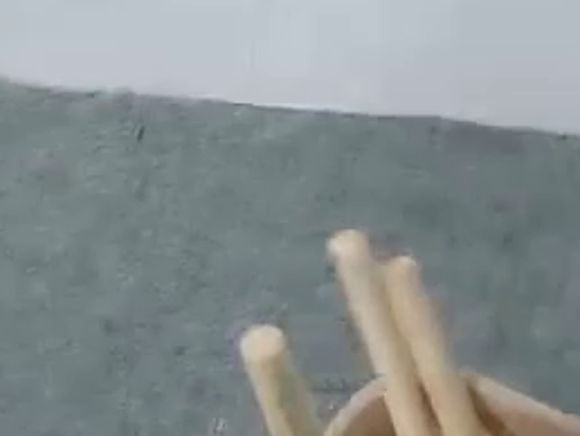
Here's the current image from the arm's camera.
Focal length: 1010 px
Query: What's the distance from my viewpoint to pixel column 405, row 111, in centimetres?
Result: 45.9 centimetres
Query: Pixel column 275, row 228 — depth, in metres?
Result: 0.421 metres
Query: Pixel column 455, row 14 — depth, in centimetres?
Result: 40.9 centimetres
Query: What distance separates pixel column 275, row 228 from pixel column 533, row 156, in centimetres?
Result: 11.0 centimetres
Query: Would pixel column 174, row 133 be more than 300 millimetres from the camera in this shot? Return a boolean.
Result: True
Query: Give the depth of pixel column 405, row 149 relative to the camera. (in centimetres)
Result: 42.0 centimetres
